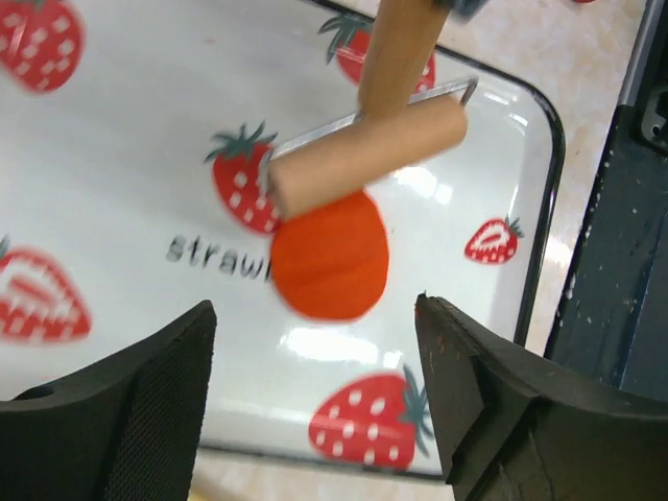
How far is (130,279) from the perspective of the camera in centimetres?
24.6

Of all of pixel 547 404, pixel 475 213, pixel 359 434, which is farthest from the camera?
pixel 475 213

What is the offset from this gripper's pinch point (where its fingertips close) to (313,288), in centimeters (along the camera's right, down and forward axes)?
(-0.9, 0.4, 12.5)

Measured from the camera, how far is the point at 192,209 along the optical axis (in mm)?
256

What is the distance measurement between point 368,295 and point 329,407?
0.073 metres

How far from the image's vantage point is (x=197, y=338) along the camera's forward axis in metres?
0.119

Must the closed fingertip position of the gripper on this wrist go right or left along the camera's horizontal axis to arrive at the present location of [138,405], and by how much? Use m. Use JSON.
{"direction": "left", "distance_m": 0.032}

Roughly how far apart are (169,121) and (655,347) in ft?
1.247

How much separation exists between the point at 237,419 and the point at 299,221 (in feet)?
0.399

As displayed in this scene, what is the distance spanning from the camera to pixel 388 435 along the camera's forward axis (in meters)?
0.288

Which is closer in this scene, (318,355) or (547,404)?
(547,404)

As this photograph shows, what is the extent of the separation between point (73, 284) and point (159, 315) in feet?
0.156

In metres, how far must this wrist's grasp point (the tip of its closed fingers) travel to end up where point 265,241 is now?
0.126

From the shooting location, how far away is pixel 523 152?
319 millimetres

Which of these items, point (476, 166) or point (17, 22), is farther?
point (476, 166)

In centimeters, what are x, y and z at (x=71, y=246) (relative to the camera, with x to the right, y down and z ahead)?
(-14.1, -0.2, 23.8)

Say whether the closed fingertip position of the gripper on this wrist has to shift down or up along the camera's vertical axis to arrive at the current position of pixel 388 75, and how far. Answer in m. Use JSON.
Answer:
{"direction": "up", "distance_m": 0.086}

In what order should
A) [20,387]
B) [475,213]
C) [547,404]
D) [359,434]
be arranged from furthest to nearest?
[475,213], [359,434], [20,387], [547,404]

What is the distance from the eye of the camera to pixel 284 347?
269mm

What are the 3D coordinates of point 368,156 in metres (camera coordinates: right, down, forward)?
(0.016, -0.044, 0.209)

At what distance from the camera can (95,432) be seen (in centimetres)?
6.4

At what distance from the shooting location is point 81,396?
0.226 ft

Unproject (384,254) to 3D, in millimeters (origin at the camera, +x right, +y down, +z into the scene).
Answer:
(32, 2, 287)

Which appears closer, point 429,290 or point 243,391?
point 243,391

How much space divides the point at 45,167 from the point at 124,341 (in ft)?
0.337

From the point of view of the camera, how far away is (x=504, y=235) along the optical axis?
1.028ft

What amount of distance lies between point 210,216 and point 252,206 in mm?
25
